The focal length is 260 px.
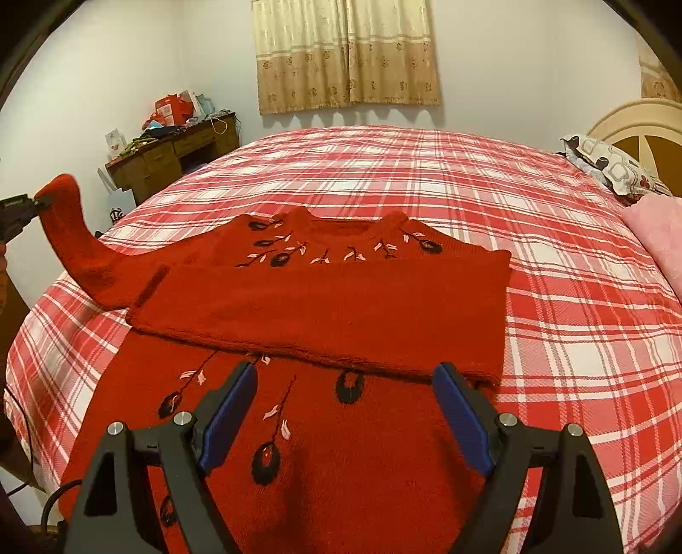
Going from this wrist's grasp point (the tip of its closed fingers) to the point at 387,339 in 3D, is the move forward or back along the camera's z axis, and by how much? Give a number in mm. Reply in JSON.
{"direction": "forward", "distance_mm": 64}

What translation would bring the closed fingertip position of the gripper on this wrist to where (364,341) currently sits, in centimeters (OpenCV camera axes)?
(1.4, 0.0, 6.2)

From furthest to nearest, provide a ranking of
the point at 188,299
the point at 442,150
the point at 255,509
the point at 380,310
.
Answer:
1. the point at 442,150
2. the point at 188,299
3. the point at 380,310
4. the point at 255,509

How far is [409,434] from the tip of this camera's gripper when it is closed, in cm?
6.7

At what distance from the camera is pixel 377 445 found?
14.0 cm

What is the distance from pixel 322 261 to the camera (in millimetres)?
290

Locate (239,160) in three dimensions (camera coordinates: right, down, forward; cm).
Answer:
(-36.7, -46.3, 77.9)

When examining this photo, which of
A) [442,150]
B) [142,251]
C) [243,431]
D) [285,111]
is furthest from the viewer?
[285,111]

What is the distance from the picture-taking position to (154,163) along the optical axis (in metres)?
1.301

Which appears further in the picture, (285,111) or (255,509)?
(285,111)

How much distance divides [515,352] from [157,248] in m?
0.547

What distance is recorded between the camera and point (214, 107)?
75.07 inches

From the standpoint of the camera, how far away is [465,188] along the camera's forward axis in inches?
16.58

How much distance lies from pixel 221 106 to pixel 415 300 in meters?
2.823

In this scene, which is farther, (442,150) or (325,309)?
(442,150)

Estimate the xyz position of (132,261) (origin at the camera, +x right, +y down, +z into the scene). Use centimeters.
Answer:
(-36.6, -5.6, 34.0)

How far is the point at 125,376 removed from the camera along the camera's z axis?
7.27 inches

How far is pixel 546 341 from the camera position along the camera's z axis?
0.186 metres

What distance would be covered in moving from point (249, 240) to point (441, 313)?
0.260 metres

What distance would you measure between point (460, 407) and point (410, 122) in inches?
85.55

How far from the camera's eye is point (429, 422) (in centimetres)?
14.6

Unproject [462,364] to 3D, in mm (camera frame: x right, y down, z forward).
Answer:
(82, 50, 164)

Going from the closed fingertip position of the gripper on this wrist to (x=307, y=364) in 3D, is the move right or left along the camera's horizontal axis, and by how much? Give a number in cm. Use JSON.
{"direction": "left", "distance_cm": 2.8}

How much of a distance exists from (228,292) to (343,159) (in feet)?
1.709

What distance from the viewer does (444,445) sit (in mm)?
134

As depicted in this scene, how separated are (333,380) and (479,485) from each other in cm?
12.5

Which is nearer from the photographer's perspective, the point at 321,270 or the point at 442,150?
the point at 321,270
